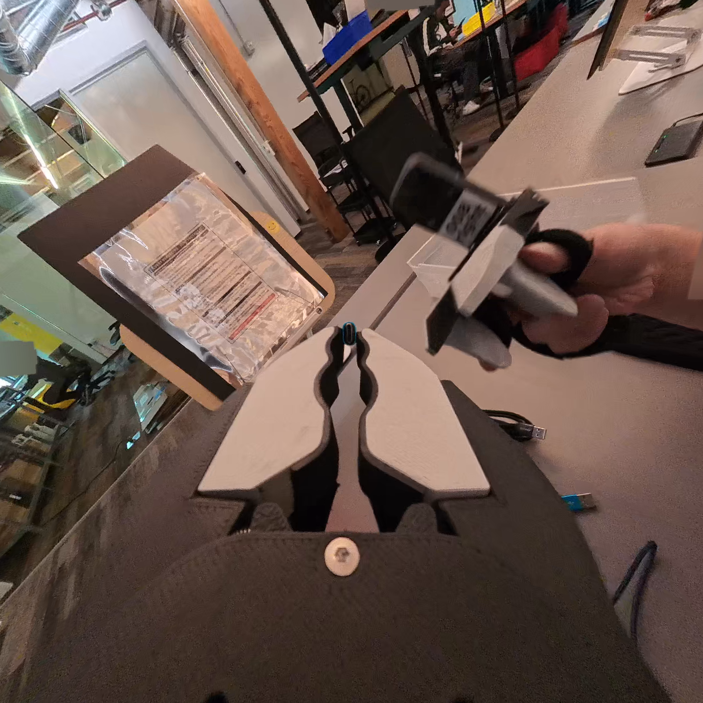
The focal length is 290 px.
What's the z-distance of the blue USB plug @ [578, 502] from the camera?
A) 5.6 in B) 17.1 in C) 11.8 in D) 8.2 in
C)
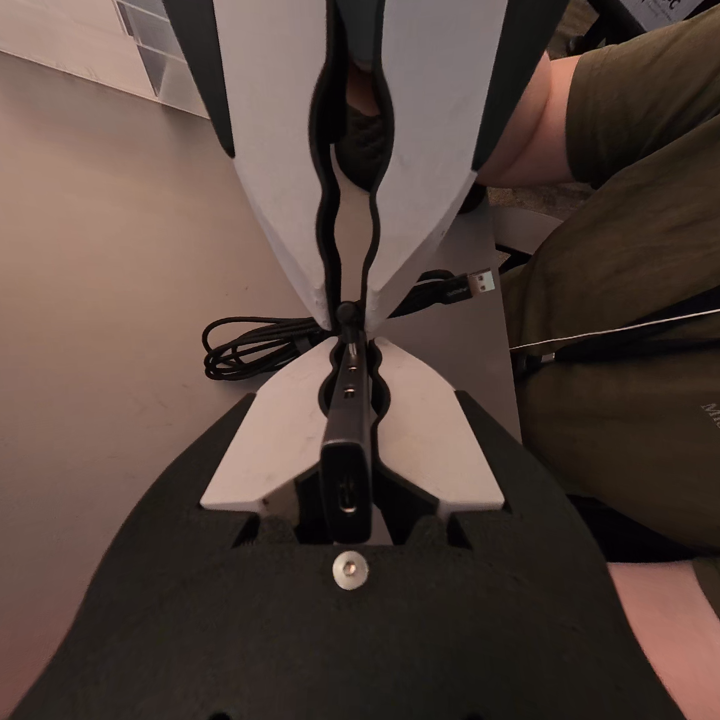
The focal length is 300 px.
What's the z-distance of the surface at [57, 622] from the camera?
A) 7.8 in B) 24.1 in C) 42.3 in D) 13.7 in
A)
